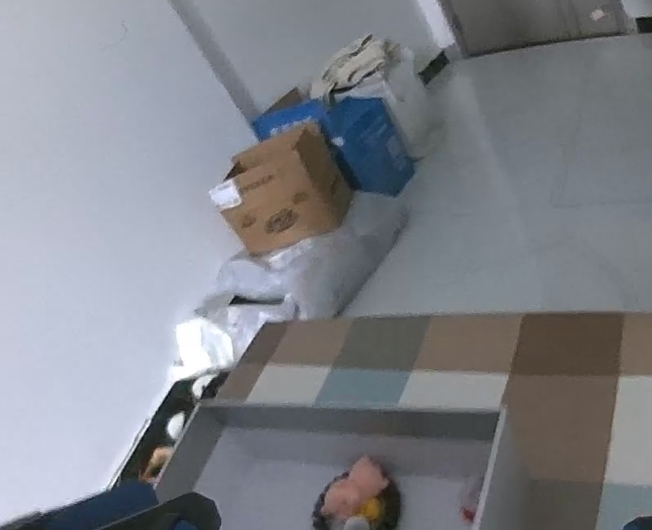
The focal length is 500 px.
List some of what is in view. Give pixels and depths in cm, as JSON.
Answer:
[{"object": "pink pig charm", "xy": [354, 488], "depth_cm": 22.5}]

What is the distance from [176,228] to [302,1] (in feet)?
3.145

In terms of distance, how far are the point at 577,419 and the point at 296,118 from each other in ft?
3.933

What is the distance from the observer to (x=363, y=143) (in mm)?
1324

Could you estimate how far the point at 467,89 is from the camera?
6.294ft

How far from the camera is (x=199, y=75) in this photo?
1244mm

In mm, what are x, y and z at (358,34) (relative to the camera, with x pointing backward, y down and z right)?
(-1821, -910, 92)

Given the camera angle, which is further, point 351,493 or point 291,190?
point 291,190

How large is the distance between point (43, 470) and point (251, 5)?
4.483 ft

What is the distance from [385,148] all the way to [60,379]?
1012 mm

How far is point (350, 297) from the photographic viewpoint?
3.729 feet

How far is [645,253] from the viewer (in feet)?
2.665

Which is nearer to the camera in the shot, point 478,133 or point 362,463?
point 362,463

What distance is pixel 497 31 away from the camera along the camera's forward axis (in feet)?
7.075

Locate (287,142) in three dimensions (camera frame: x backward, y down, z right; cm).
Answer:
(-115.8, -28.9, -9.6)

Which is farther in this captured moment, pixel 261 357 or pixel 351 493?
pixel 261 357

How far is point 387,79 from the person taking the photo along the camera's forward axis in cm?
139.7

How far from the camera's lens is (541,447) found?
21.3cm
